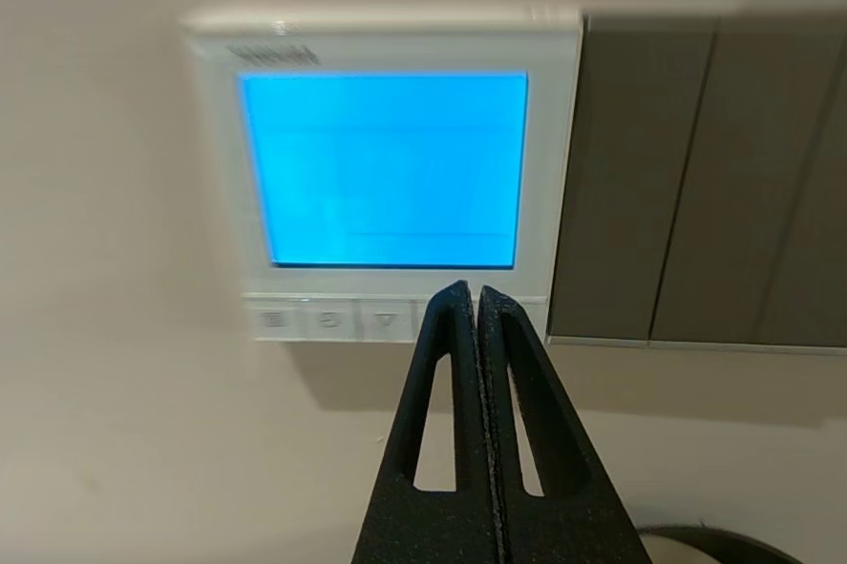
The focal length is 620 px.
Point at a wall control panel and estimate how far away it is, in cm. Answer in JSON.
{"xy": [385, 45], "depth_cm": 13.5}
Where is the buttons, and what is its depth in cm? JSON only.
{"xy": [333, 318], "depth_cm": 18.0}
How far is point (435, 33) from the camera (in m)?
0.133
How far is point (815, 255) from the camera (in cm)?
16.1
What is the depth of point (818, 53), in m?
0.135
